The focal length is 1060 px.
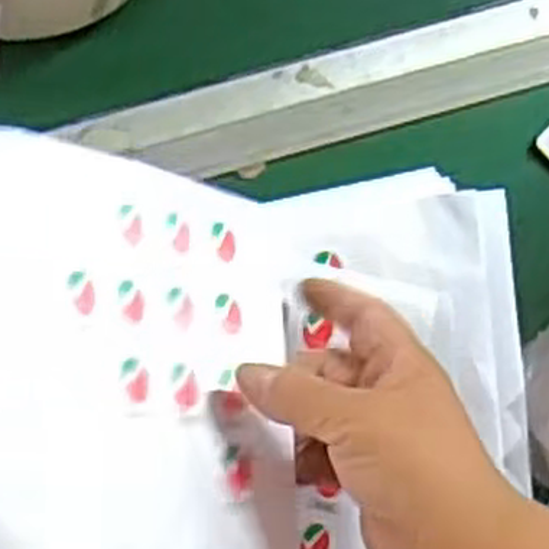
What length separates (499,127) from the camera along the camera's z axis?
0.513 meters

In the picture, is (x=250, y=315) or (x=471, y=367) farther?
(x=471, y=367)

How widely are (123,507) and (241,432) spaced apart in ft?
0.211

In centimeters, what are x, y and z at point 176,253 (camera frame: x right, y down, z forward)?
(-4.1, -0.8, 44.5)

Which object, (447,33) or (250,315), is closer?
(250,315)

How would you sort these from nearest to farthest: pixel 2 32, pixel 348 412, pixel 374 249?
1. pixel 348 412
2. pixel 2 32
3. pixel 374 249

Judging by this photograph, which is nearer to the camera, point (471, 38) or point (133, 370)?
point (133, 370)

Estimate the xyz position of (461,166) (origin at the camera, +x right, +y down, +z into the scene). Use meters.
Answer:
(0.087, -0.049, 0.511)

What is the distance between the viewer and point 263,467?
0.430m

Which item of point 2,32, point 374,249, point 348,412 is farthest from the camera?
point 374,249

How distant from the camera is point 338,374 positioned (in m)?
0.449

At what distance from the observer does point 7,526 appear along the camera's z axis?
35.8cm

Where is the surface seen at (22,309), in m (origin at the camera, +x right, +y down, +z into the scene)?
(-0.095, 0.013, 0.395)

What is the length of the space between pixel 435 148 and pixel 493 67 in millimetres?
45

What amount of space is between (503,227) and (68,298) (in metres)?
0.212

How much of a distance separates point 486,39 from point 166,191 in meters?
0.169

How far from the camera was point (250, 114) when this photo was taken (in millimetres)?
505

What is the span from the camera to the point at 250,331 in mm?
450

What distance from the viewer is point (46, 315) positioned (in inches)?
15.75

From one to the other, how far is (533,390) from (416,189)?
0.109m

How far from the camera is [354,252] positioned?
19.58 inches

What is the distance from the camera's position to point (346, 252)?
49.7 cm

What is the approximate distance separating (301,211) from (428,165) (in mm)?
65
